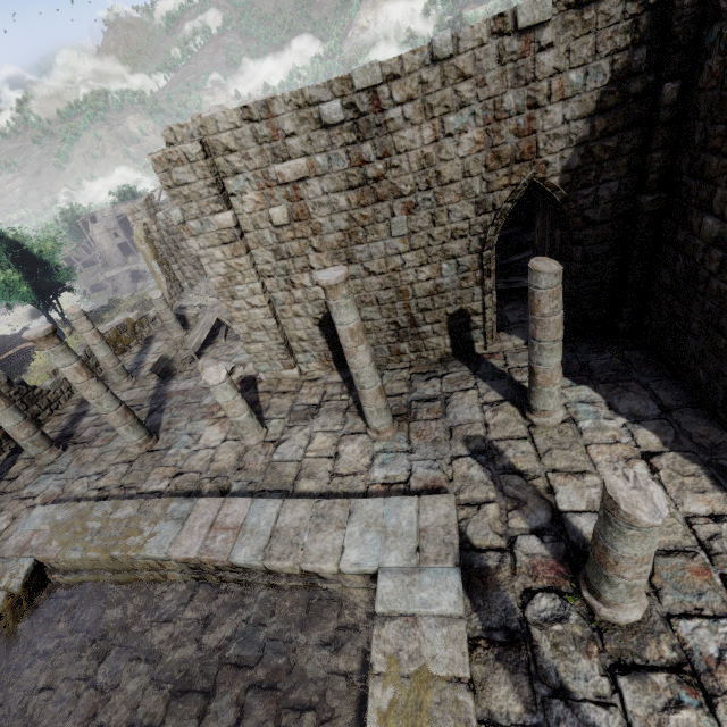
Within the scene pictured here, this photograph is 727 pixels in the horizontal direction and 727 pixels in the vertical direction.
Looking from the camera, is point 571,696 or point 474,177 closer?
point 571,696

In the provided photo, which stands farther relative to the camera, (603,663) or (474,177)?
(474,177)

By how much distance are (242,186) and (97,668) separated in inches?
378

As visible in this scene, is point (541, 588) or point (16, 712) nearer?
point (541, 588)

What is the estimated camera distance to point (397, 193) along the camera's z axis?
8.13 meters

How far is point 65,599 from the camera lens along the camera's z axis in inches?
287

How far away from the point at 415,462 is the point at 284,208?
21.1ft

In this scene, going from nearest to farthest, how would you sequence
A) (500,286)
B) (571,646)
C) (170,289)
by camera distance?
(571,646) → (500,286) → (170,289)

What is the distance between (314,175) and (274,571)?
8082 millimetres

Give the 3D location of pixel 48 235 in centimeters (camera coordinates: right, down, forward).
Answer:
(-2278, -923, 2627)

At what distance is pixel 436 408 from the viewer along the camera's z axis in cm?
872

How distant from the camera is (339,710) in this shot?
4.82m

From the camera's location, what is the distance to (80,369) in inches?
340

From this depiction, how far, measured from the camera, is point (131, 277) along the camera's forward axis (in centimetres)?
6300

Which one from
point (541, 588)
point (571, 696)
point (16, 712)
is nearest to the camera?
point (571, 696)

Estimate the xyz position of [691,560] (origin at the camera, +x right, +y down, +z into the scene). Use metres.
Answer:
(4.47, 2.69, 4.96)

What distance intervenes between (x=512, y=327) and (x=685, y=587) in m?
7.08

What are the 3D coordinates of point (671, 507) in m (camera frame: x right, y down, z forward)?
(4.72, 2.20, 5.57)

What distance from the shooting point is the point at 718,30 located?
17.8 feet

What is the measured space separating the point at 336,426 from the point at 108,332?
43.3ft

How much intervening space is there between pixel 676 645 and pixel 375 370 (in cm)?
567

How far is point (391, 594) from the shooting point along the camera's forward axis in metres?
5.26

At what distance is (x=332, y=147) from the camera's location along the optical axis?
7.77 metres
